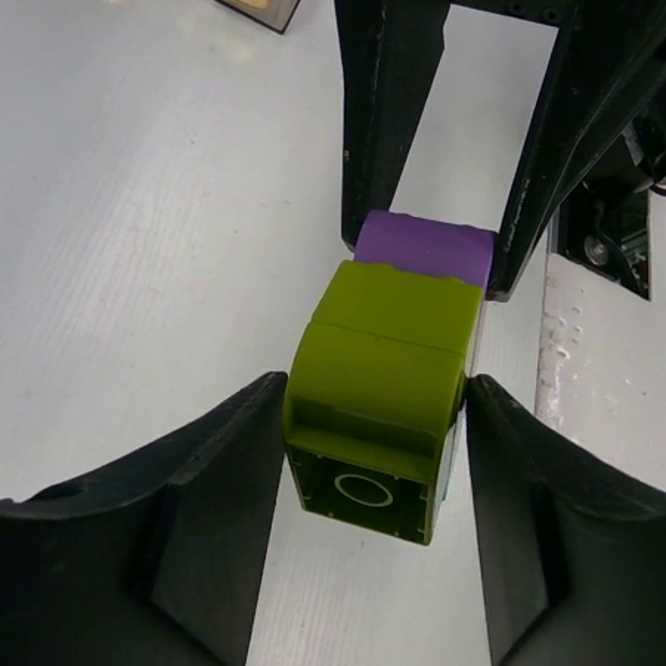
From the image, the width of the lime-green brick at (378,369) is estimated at 0.032 meters.
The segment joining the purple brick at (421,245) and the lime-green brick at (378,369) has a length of 0.036 meters.
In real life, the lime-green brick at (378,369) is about 0.059 meters long.
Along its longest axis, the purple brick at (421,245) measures 0.030 meters.
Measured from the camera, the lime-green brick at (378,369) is 0.108 meters away.
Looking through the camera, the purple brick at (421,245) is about 0.131 meters away.
